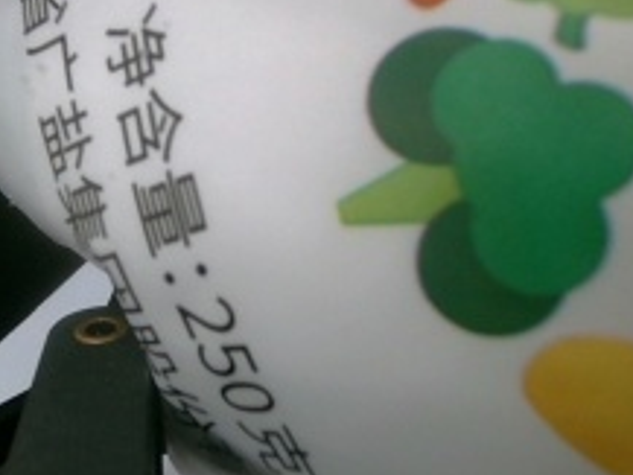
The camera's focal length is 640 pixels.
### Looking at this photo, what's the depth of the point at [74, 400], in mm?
Around 76 mm.

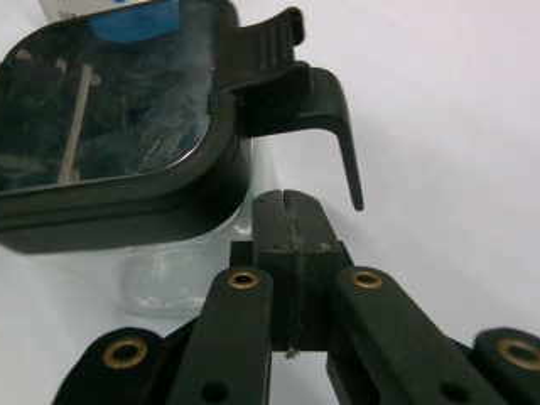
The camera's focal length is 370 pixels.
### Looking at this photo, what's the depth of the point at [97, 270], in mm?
Around 161 mm.

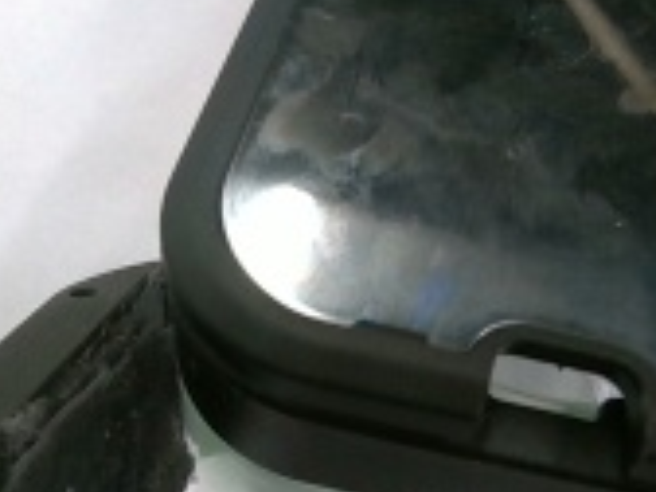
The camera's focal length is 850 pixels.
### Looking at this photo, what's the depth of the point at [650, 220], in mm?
Around 80 mm.

